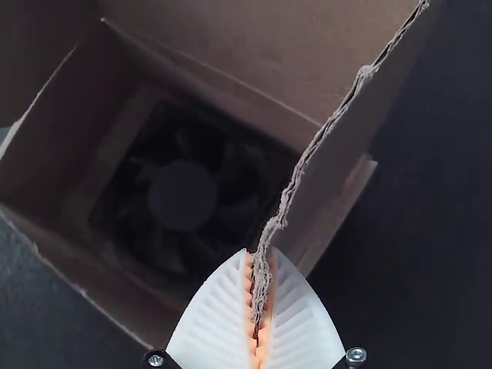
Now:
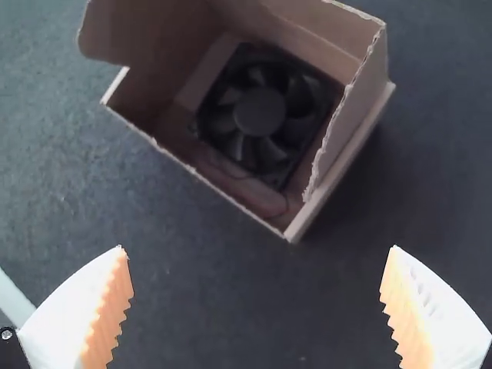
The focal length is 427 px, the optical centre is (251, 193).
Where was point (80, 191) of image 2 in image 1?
[7, 278]
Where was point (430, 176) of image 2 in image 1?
[419, 265]
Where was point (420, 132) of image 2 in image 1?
[407, 206]
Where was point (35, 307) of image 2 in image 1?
out of view
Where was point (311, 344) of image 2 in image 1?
out of view
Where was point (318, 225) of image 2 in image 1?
hidden
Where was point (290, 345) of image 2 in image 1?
out of view
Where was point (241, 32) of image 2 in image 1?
[160, 82]
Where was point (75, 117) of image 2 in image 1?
out of view
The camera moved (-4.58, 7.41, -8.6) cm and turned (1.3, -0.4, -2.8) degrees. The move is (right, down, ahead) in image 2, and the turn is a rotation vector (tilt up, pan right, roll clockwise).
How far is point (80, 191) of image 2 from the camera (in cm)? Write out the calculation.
Same point in image 1: (7, 278)
Lens distortion: too large to triangulate
Estimated depth: about 39.3 cm
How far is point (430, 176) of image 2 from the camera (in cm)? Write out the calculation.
Same point in image 1: (419, 265)
Lens distortion: too large to triangulate
Estimated depth: about 34.1 cm
